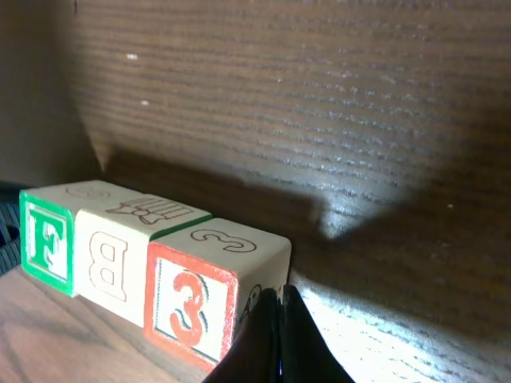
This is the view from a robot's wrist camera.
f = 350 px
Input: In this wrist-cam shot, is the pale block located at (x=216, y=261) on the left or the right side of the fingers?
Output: Left for the pale block located at (x=216, y=261).
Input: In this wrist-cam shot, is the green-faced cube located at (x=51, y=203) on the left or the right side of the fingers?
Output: Left for the green-faced cube located at (x=51, y=203).
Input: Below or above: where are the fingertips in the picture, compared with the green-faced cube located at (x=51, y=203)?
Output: In the picture, the fingertips are below the green-faced cube located at (x=51, y=203).
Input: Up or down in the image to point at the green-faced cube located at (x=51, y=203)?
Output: Up, toward the green-faced cube located at (x=51, y=203).
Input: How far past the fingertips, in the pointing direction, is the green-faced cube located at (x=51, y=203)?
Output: 2.5 centimetres ahead.
